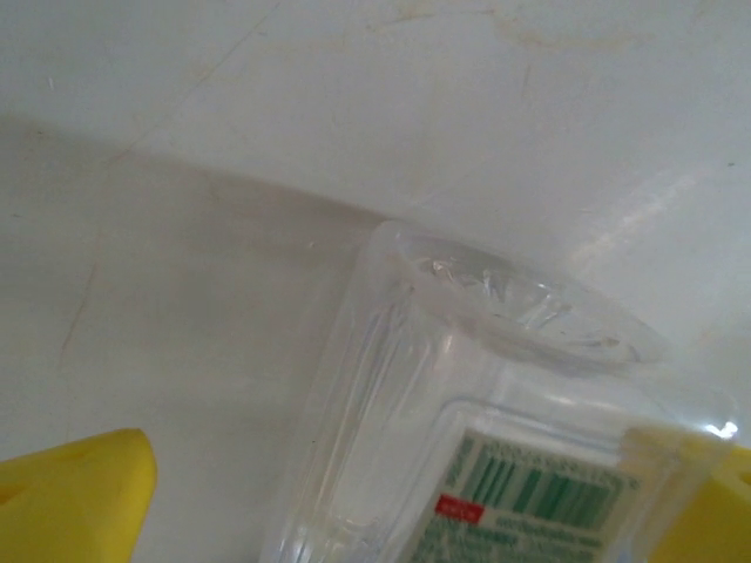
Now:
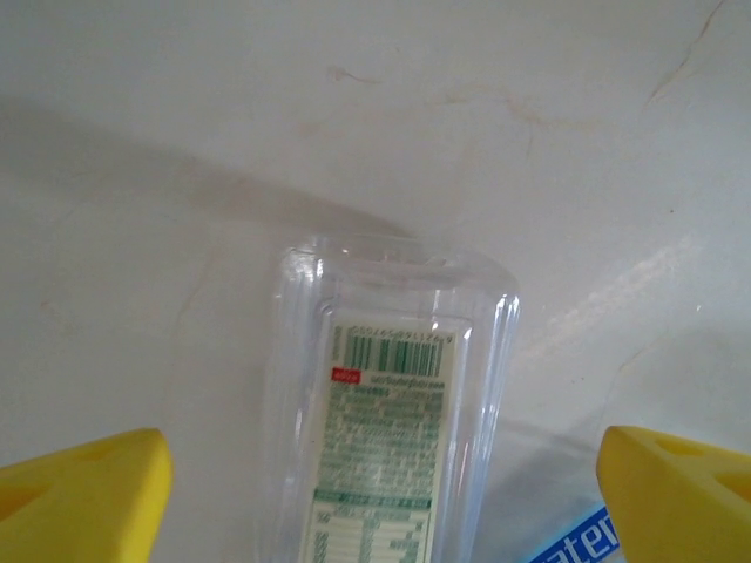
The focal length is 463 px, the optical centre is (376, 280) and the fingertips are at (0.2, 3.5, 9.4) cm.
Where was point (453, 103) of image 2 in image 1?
[409, 21]
